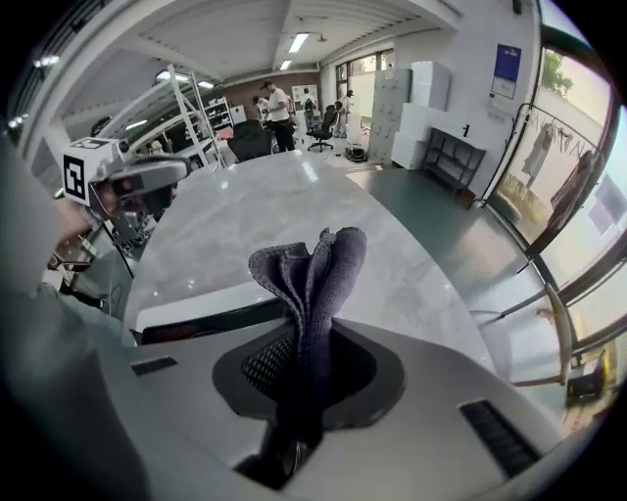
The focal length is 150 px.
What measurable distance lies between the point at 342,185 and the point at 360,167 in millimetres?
2382

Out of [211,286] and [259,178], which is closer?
[211,286]

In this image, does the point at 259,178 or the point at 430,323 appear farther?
the point at 259,178

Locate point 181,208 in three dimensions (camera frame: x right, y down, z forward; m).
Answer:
(-0.458, -0.131, 0.406)

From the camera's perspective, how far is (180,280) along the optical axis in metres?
0.237

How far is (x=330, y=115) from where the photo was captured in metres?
2.655

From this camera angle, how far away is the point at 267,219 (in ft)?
1.064

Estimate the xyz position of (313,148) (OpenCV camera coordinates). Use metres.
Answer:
(-0.007, -2.621, 3.530)

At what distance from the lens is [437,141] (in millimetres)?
1518

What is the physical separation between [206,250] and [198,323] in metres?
0.215

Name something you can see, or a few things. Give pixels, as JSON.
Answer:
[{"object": "cloth", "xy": [312, 278]}]

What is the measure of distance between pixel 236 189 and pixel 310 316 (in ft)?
1.595

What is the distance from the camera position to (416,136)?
1.540 metres

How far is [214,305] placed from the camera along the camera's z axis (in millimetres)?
126

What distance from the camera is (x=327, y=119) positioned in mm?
2733

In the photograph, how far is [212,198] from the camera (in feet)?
1.371

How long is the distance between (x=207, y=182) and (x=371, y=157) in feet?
10.761
